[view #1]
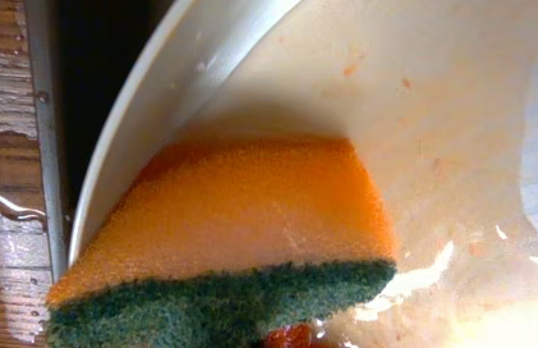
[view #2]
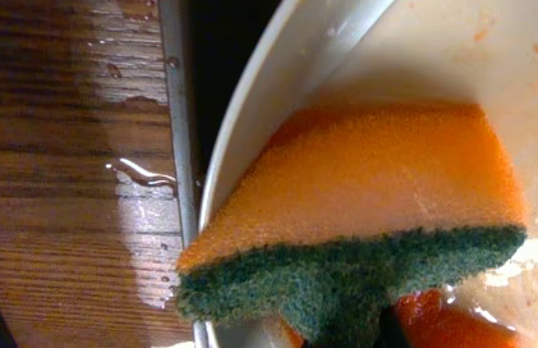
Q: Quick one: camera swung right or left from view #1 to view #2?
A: Left
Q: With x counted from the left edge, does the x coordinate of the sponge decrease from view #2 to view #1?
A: Yes
